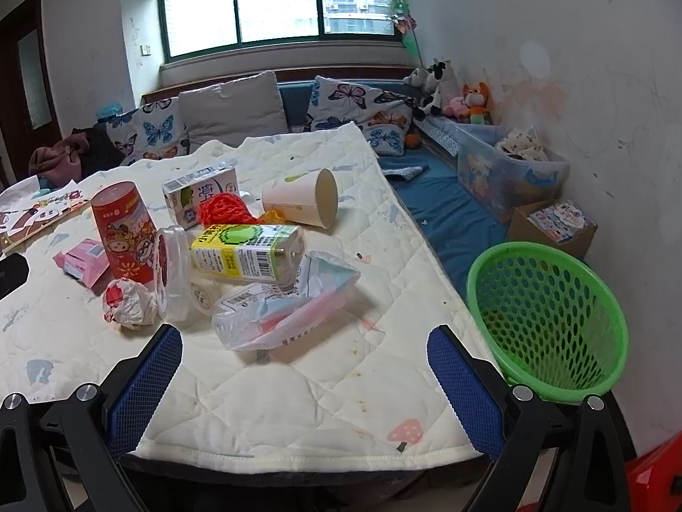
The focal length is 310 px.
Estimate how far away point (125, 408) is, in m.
0.064
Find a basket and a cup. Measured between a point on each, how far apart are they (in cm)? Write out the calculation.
Basket: pixel (553, 325), depth ≈ 37.7 cm
Cup: pixel (306, 198), depth ≈ 35.7 cm
Offset across the image ≈ 46.7 cm
Depth offset = 37.7 - 35.7 = 2.0 cm
Straight-line distance = √(offset across the image² + depth offset²) = √(46.7² + 2.0²) = 46.7 cm
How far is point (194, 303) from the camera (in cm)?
25.3
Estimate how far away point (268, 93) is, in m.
1.563
